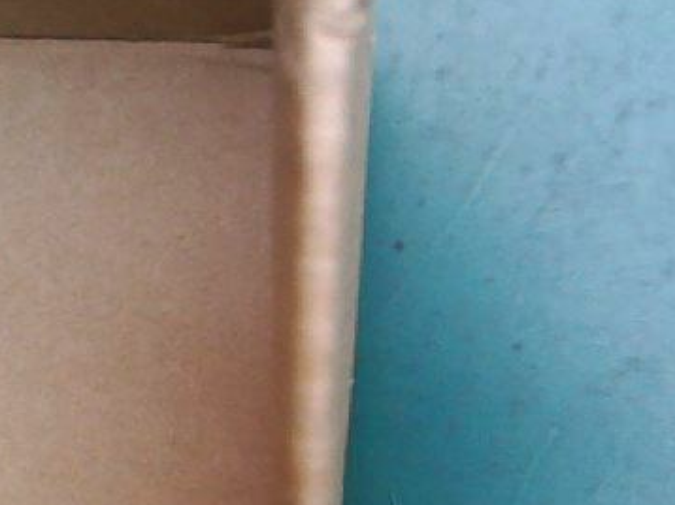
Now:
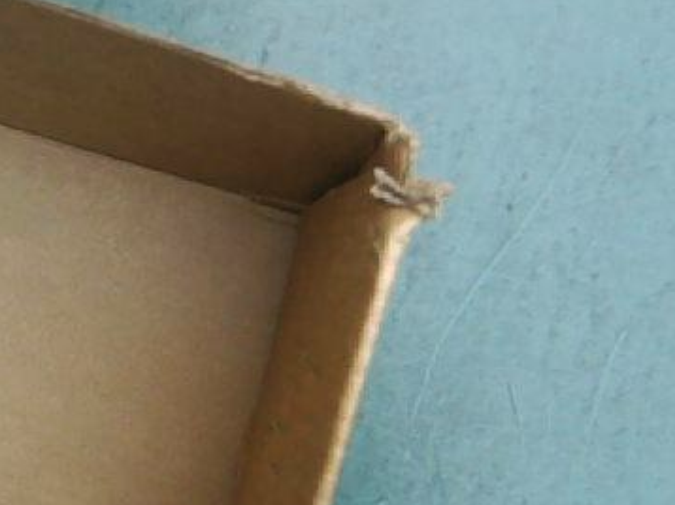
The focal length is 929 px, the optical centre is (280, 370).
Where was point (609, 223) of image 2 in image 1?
[543, 269]
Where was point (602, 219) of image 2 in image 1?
[532, 263]
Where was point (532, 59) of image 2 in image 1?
[436, 24]
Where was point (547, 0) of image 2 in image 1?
out of view
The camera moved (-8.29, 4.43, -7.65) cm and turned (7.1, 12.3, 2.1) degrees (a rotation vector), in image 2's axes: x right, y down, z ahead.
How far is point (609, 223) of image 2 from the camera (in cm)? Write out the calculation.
Same point in image 1: (543, 269)
Lens distortion: small
With the camera's turn undone = (543, 269) rotated by (-7.1, -12.3, -2.1) degrees = (334, 381)
Parallax in x = 334 − 609 = -275 px
Pixels from centre = 334 − 280 = 54 px
Depth = (focal length × move right − pixels from centre × move ahead) / parallax = (929 × (-8.29) − 54 × (-7.65)) / (-275) = (-7701.41 − (-413.1)) / (-275) = -7288.31 / (-275) = 26.5 cm
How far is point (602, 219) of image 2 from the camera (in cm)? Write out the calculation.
Same point in image 1: (532, 263)
Lens distortion: small
With the camera's turn undone = (532, 263) rotated by (-7.1, -12.3, -2.1) degrees = (324, 375)
Parallax in x = 324 − 602 = -278 px
Pixels from centre = 324 − 280 = 44 px
Depth = (focal length × move right − pixels from centre × move ahead) / parallax = (929 × (-8.29) − 44 × (-7.65)) / (-278) = (-7701.41 − (-336.6)) / (-278) = -7364.81 / (-278) = 26.5 cm
